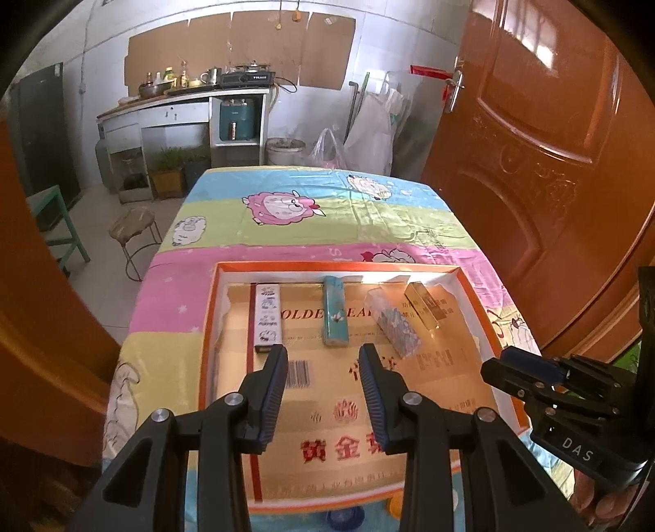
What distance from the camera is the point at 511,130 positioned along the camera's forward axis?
0.46m

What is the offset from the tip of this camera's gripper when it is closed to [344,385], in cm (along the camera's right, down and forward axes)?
(1.7, 5.2, 7.7)

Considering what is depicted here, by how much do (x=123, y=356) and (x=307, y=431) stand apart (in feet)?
0.63

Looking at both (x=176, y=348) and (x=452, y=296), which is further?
(x=452, y=296)

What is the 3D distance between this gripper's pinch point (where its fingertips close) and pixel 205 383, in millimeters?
114

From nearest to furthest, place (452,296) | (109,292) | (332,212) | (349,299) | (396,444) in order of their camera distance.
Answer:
(396,444) < (349,299) < (452,296) < (332,212) < (109,292)

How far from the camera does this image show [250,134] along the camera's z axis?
4.387ft

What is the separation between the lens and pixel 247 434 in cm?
6.7

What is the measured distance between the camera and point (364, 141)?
123.6 cm

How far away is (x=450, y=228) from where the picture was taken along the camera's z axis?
43.9 cm

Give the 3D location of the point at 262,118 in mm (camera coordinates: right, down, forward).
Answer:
(-375, -999, 1217)

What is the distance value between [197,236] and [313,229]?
0.555 ft

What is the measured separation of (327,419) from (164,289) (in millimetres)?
223

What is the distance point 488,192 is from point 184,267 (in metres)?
0.80

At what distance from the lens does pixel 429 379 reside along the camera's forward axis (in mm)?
222

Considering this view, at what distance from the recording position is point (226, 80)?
960mm

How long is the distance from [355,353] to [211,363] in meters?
0.13

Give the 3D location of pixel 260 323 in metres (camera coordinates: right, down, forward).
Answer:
(-0.060, 0.034, 0.225)

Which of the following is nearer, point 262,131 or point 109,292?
point 109,292

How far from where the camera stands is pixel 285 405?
188 millimetres

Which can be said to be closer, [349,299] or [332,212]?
[349,299]

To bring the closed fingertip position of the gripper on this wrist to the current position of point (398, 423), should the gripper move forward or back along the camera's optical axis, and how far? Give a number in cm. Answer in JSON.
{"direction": "back", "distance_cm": 5.9}

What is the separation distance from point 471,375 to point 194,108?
5.475 feet

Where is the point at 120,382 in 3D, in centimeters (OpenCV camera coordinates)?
(-19.4, 9.2, 16.6)

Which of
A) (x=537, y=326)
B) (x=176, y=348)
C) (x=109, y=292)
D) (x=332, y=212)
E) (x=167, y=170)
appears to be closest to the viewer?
(x=176, y=348)

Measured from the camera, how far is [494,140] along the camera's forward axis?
21.41 inches

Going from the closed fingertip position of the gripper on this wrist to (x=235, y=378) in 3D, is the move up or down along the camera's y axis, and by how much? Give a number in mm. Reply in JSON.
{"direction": "down", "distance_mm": 44}
